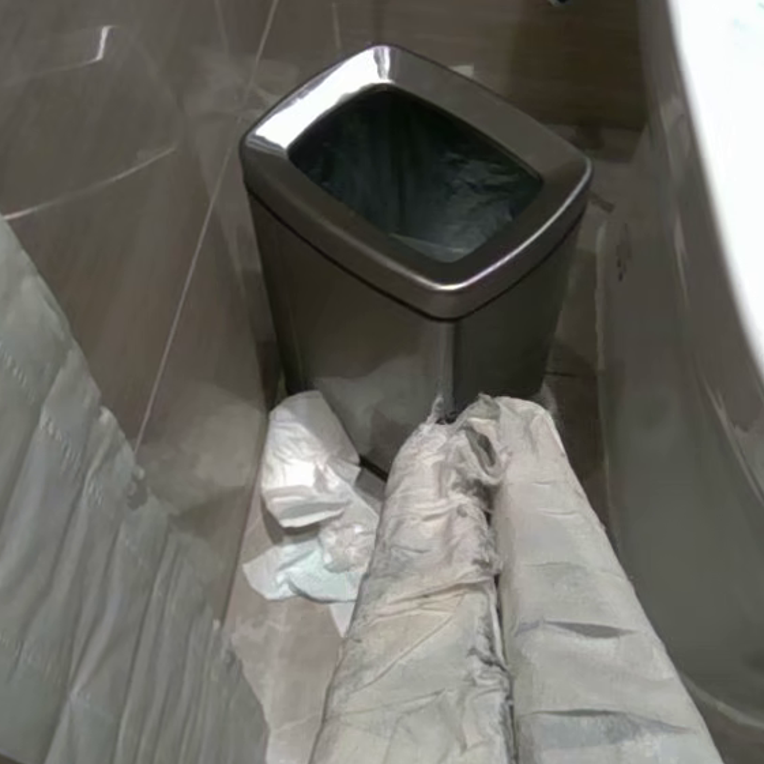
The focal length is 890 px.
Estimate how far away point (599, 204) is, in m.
1.046
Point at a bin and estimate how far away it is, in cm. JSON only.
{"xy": [418, 189], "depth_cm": 72.5}
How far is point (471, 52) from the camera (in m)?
1.059
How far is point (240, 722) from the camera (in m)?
0.515
